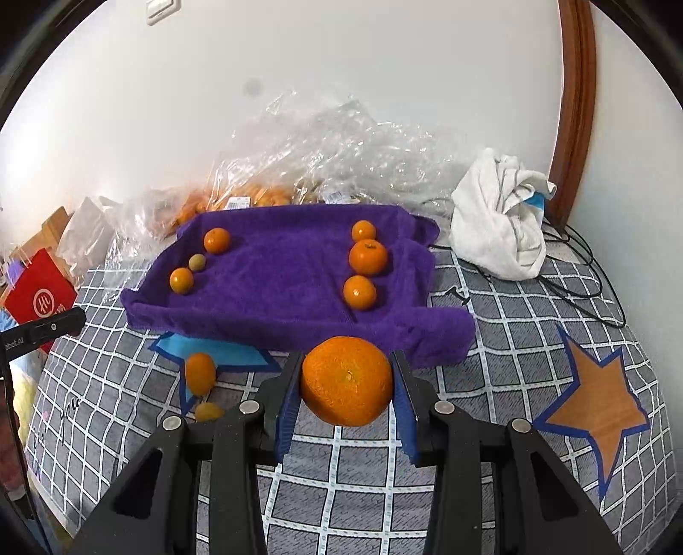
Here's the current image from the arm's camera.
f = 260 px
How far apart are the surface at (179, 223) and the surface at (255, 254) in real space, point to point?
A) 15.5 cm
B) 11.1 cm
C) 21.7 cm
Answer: C
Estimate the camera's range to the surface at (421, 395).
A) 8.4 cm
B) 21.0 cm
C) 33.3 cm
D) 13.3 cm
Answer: A
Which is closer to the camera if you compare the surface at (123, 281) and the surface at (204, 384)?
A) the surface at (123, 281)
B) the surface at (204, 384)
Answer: B
